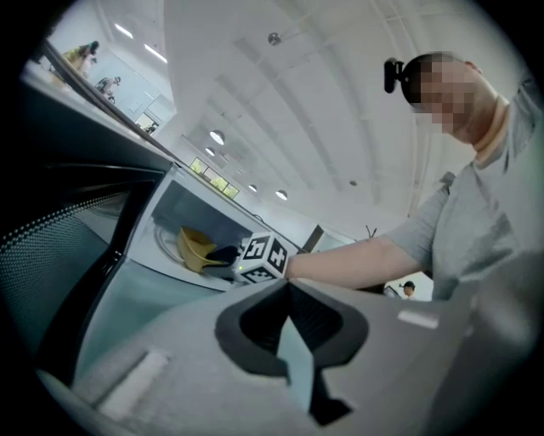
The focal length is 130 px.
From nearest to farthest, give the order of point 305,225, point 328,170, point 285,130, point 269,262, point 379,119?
1. point 269,262
2. point 379,119
3. point 285,130
4. point 328,170
5. point 305,225

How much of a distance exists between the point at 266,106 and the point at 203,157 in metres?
4.59

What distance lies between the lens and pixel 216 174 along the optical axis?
248.86 inches

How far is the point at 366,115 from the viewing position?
183.4 cm

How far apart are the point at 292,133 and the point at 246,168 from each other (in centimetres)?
360.0

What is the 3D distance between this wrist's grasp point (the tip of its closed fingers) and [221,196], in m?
0.23

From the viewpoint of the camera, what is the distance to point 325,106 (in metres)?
2.23

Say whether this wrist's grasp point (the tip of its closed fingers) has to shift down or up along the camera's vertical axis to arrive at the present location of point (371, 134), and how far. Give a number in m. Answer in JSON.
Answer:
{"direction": "up", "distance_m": 1.801}

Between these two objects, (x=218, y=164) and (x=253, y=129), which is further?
(x=218, y=164)

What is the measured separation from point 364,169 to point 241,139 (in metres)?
4.46

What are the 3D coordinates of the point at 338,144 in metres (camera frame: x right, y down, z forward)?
(1.549, -1.864, 2.916)

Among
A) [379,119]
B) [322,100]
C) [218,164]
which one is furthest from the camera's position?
[218,164]

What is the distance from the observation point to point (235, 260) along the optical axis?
27.0cm

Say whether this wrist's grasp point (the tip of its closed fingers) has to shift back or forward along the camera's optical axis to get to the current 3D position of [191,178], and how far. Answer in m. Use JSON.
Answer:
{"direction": "forward", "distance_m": 0.108}

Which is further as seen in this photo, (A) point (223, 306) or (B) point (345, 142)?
(B) point (345, 142)

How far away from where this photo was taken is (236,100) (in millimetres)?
2950

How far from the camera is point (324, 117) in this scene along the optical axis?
8.263 ft

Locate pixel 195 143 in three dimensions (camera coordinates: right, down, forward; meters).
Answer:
(-4.269, -3.666, 5.298)

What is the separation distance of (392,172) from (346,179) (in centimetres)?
148.7

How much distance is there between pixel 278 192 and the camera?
5082 millimetres

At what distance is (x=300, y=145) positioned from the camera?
3.69 m

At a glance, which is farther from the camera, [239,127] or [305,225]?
[305,225]

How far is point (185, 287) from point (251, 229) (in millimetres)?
236

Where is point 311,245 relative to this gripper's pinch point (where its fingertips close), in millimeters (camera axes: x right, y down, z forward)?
(1329, 1190, 5035)

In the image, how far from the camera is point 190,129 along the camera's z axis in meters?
4.29

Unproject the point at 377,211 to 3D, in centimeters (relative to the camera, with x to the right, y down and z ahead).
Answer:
(317.1, -13.2, 353.2)

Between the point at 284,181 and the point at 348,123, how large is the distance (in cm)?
412.0
